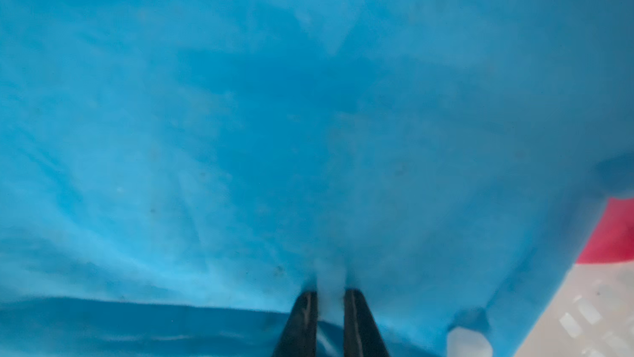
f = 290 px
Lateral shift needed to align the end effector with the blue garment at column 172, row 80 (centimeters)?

left: 3.7 centimeters

